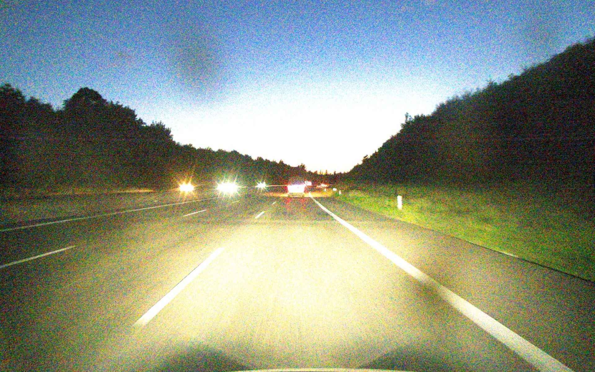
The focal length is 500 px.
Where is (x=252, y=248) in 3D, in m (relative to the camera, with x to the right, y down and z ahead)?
(-1.15, 1.44, 11.52)

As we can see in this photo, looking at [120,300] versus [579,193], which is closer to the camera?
[120,300]

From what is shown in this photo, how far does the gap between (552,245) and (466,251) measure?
6.35 feet

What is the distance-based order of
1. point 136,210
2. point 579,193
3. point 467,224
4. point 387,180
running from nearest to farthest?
1. point 579,193
2. point 467,224
3. point 136,210
4. point 387,180

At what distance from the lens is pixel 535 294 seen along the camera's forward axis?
715 centimetres

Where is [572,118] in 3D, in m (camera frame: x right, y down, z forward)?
(14.15, -3.20, 26.23)

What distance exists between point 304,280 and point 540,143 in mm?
19225

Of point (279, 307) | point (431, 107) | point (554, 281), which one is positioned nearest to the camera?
point (279, 307)

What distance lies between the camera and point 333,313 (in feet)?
19.5

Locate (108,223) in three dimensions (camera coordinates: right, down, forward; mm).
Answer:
(-6934, 1389, 17929)

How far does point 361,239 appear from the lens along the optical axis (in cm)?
1389

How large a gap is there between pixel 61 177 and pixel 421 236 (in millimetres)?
68949

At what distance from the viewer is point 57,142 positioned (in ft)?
212

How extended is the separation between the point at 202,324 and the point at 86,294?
7.22 ft

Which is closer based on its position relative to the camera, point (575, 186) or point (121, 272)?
point (121, 272)

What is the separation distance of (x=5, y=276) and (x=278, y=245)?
19.5 feet

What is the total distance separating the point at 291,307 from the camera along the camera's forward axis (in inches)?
244

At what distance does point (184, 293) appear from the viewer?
686 centimetres

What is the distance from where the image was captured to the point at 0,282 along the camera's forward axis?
24.5 feet

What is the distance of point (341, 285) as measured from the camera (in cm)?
751

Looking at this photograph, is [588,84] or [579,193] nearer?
[579,193]

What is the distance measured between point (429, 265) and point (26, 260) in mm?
7712

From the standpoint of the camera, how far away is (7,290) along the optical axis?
686 cm
